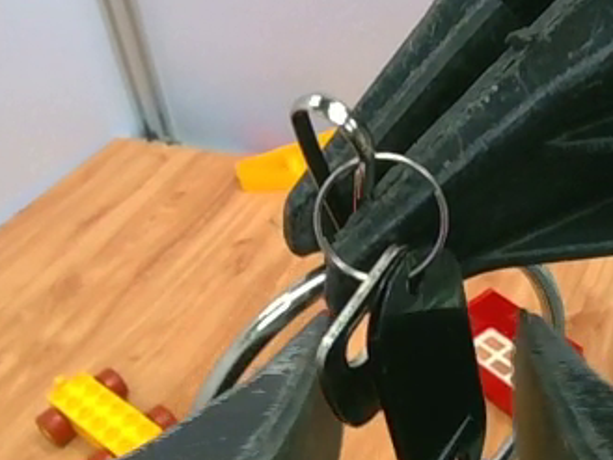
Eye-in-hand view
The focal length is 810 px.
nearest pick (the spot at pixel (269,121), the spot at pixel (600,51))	The spot at pixel (600,51)
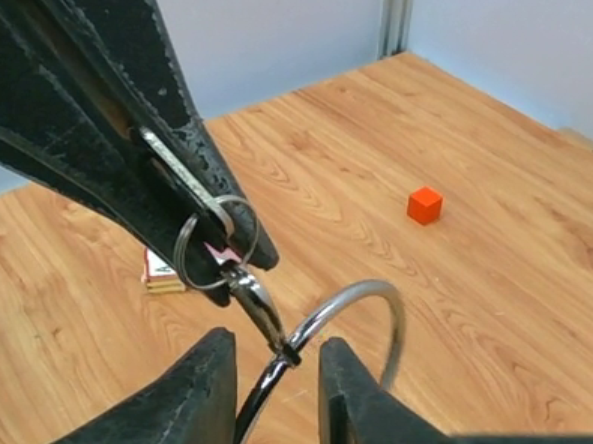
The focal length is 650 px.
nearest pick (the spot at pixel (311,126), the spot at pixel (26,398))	The spot at pixel (26,398)
